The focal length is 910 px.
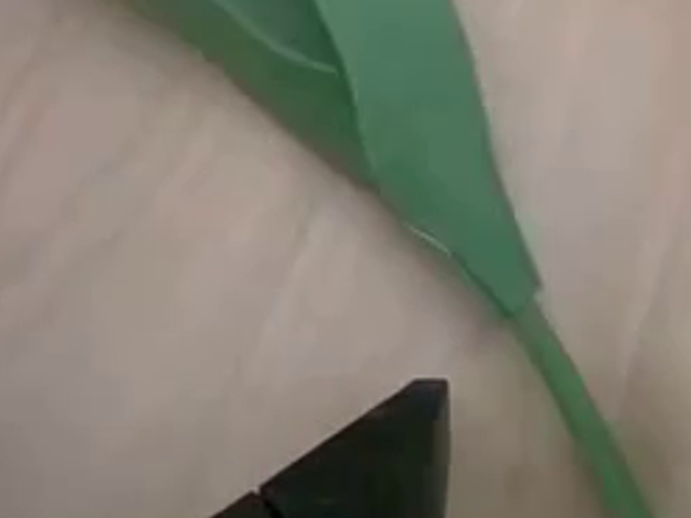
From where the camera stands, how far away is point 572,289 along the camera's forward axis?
0.383 feet

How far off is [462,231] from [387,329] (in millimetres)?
17

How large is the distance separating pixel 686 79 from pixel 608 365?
42mm

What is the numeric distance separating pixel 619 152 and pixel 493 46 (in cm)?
2.3

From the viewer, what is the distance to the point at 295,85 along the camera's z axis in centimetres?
11.6

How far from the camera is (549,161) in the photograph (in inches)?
4.74

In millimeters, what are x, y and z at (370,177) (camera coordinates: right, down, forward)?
(3, -10, 112)

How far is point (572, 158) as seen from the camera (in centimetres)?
12.0

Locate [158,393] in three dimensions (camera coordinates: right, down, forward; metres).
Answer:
(-0.023, 0.017, 0.118)

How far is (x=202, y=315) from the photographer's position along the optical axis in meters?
0.12

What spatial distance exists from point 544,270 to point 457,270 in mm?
11

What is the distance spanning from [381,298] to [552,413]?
26 millimetres

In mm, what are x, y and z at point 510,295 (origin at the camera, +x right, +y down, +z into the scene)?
(21, 5, 112)

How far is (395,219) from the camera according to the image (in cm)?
12.0

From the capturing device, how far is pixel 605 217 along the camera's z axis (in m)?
0.12

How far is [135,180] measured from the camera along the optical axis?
0.405ft

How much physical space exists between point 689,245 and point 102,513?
8.2cm

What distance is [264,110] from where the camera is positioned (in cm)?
12.4
